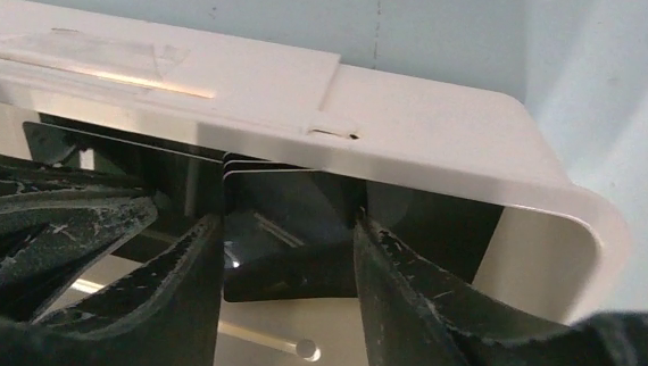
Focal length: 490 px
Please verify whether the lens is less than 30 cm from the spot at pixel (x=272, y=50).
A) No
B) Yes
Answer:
B
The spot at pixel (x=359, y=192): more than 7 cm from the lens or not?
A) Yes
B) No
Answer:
A
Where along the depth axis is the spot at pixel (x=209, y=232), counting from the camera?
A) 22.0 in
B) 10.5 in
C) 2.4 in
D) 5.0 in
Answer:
D
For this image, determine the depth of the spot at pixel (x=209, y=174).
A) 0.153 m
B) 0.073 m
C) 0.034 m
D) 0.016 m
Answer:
A
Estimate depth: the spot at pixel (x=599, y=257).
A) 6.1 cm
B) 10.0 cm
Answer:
B
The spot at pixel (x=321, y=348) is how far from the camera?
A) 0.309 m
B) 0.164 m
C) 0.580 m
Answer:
B
